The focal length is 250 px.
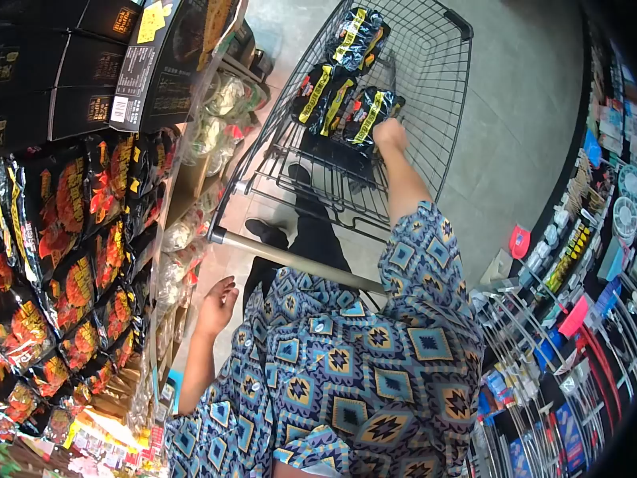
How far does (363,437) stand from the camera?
142mm

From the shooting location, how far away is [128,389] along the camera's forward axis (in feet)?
1.735

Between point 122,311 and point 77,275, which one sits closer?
point 77,275

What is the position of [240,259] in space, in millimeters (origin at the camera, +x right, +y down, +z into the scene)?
(-517, 138, 1562)

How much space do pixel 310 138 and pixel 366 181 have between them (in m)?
0.197

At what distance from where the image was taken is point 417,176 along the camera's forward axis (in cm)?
44.6

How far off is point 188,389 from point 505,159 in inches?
79.70

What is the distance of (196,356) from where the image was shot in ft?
1.358

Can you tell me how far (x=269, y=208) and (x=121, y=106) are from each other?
1.139 m

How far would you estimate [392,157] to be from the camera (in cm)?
47.9

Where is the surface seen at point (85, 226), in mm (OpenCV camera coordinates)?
(-393, -22, 274)

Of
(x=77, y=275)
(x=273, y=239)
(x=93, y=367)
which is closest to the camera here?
(x=77, y=275)

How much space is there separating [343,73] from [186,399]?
849 mm

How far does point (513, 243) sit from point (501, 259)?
0.611 feet

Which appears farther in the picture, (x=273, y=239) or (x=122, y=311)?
(x=273, y=239)

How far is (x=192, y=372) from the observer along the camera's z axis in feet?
1.302

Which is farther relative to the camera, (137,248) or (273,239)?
(273,239)

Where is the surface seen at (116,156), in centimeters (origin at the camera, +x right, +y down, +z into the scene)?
(-33.5, -14.2, 29.0)

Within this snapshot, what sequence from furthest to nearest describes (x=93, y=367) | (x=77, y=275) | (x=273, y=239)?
(x=273, y=239)
(x=93, y=367)
(x=77, y=275)

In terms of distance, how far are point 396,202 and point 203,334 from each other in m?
0.462

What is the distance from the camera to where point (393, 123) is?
20.86 inches

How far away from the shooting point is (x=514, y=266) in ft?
5.609

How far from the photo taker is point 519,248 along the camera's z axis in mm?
1576
